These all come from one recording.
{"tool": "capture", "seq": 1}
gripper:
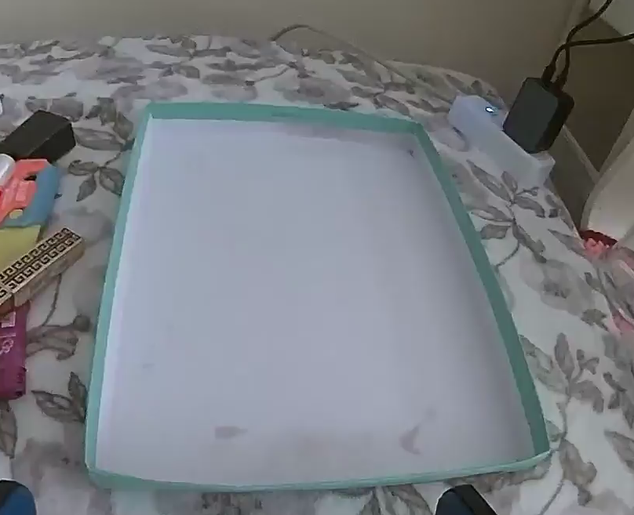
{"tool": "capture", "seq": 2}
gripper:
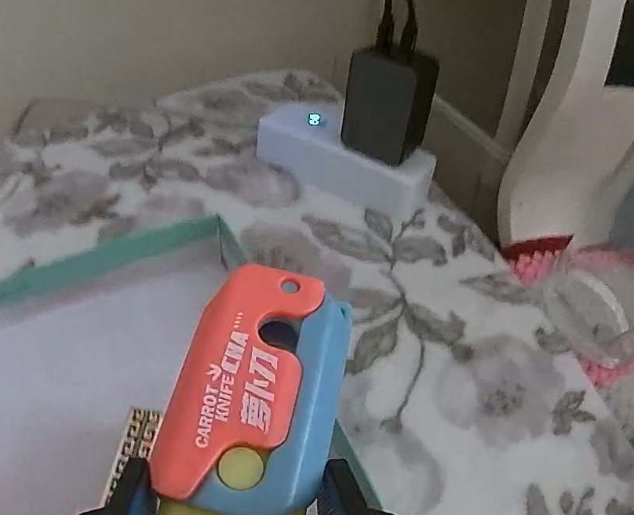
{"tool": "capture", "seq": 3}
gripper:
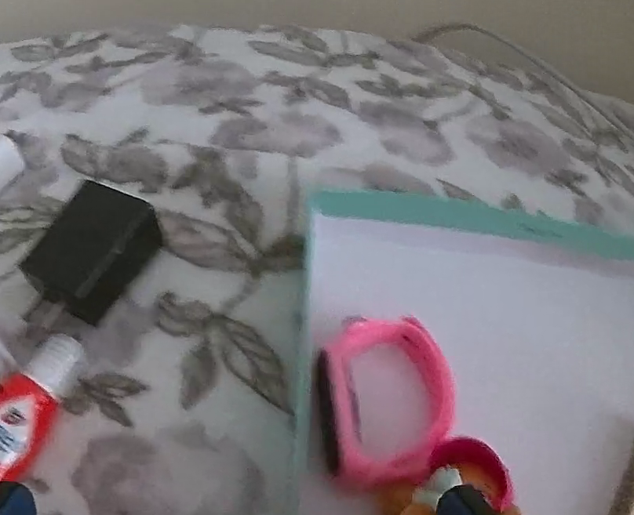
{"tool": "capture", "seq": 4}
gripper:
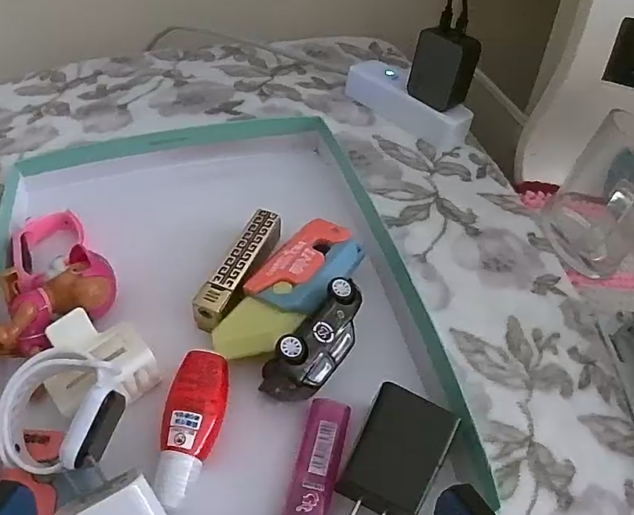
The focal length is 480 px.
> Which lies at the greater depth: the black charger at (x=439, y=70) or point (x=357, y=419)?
black charger at (x=439, y=70)
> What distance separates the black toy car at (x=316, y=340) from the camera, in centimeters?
21.9
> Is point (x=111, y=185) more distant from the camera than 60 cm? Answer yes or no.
no
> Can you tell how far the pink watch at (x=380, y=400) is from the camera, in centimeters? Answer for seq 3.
17.2
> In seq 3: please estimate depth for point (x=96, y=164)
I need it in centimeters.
23.6
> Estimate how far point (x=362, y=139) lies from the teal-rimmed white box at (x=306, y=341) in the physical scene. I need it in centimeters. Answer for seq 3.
15.4
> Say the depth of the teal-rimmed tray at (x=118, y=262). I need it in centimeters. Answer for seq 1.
24.9
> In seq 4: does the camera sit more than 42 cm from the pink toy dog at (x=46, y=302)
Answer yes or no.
no
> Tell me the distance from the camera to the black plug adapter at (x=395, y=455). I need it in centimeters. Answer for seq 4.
19.0
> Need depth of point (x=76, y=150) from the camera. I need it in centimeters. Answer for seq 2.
33.2
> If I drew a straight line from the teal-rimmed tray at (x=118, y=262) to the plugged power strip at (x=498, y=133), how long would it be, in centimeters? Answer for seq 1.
36.6
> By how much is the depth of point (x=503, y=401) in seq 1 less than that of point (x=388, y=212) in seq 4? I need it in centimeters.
7.5
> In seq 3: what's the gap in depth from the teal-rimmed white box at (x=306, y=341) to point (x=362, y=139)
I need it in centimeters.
11.7
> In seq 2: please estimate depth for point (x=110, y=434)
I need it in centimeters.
17.5
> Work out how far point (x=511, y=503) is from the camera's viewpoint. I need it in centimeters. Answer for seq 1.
22.4
